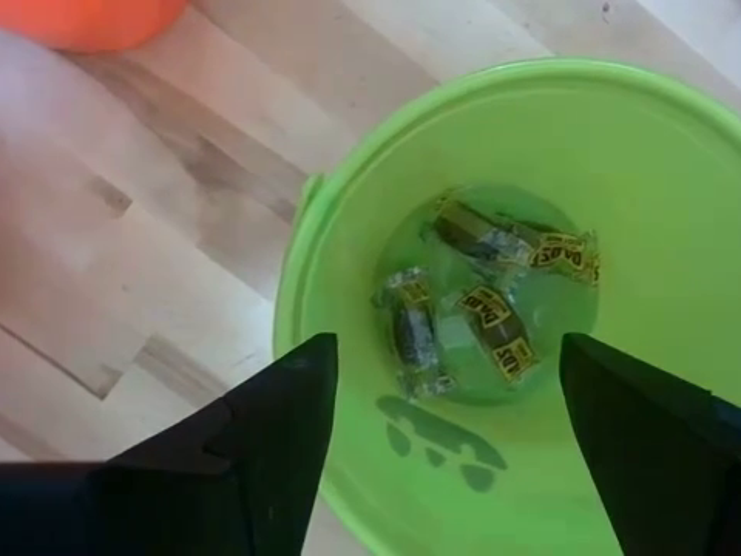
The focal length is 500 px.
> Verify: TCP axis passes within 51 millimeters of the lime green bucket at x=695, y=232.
No.
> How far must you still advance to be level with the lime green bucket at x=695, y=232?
5.9 centimeters.
